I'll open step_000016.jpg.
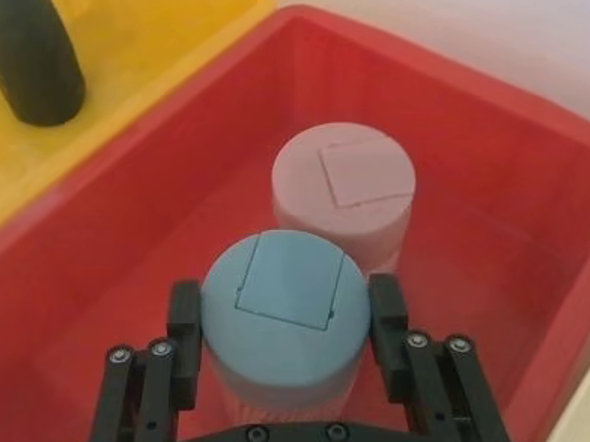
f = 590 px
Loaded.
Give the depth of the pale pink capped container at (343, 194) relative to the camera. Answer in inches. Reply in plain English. Close to 7.9 inches.
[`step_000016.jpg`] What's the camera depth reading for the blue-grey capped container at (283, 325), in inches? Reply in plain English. Roughly 6.4 inches.
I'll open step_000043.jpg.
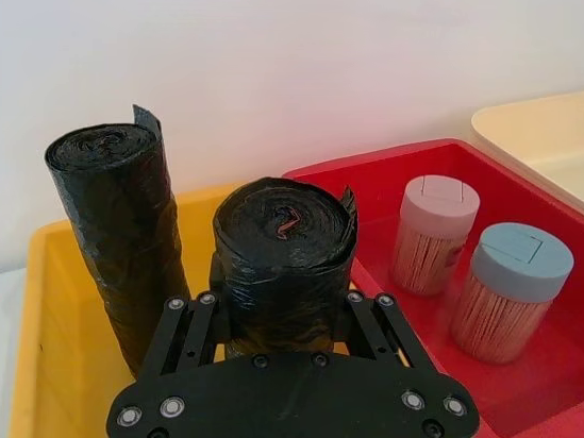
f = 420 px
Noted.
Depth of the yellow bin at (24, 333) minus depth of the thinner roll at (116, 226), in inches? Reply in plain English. It's 1.9 inches deeper.
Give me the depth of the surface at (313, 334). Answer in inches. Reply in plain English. 6.0 inches.
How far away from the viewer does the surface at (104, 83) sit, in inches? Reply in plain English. The surface at (104, 83) sits about 12.7 inches away.
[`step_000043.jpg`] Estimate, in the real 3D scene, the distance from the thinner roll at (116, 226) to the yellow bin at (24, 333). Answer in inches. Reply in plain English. My estimate is 4.5 inches.
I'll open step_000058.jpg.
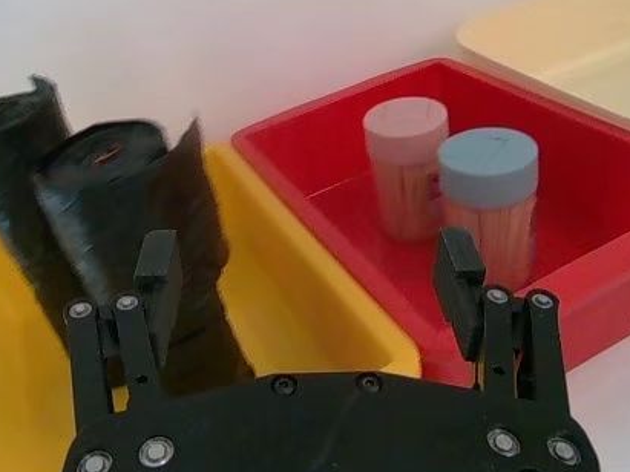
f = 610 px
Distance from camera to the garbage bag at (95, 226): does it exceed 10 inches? No
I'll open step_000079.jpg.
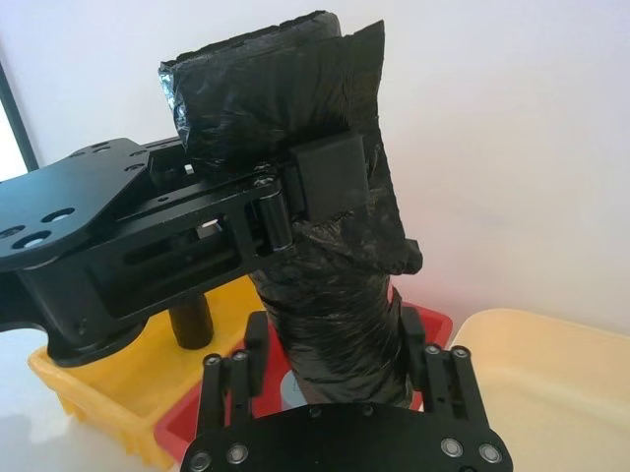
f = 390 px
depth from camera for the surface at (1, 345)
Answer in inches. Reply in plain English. That's 19.5 inches.
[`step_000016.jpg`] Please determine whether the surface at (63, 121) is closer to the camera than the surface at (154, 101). No
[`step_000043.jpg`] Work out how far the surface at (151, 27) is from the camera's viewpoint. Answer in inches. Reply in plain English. Maybe 12.3 inches.
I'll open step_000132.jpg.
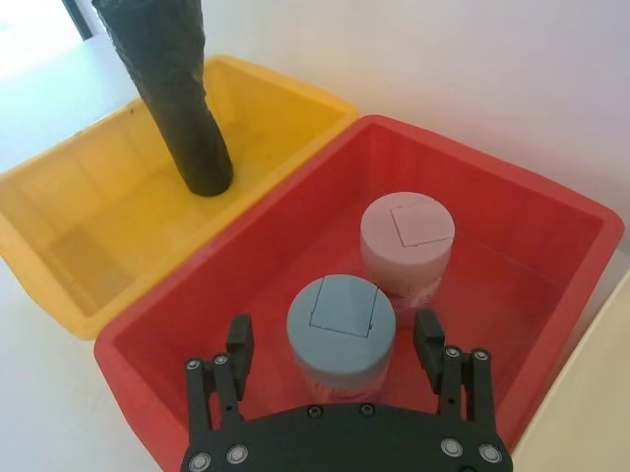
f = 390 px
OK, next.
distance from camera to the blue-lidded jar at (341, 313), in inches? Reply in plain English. About 7.3 inches from the camera.
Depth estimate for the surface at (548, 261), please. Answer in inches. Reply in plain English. The surface at (548, 261) sits about 10.5 inches away.
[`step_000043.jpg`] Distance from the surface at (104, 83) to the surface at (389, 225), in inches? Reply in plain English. Estimated: 11.6 inches.
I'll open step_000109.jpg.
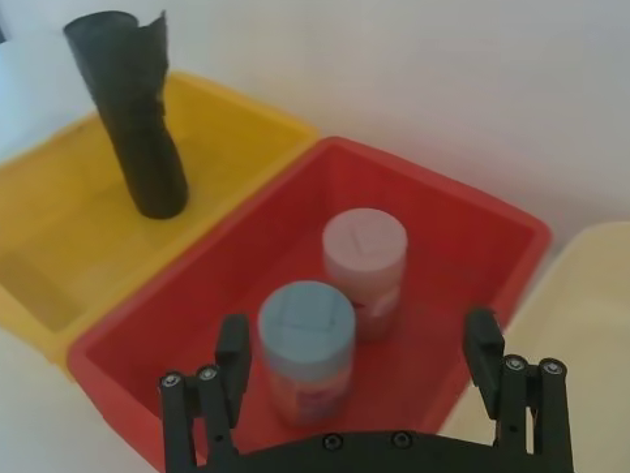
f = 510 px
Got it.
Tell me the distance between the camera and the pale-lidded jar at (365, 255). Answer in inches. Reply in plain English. It's 12.0 inches away.
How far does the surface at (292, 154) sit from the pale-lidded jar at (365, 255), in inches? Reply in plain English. The distance is about 5.3 inches.
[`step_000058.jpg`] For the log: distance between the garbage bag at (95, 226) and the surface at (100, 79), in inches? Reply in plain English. About 10.7 inches.
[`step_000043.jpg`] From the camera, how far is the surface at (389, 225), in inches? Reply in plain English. That's 17.1 inches.
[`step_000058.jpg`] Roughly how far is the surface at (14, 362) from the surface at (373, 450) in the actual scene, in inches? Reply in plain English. About 13.3 inches, straight-line.
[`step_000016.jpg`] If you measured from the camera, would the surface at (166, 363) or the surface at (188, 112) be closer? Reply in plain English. The surface at (166, 363).
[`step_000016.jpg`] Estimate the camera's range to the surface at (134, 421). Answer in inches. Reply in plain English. 5.5 inches, roughly.
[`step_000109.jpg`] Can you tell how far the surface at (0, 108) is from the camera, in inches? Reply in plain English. Roughly 22.6 inches.
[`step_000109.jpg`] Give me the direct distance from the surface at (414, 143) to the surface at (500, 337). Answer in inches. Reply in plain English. Approximately 12.6 inches.
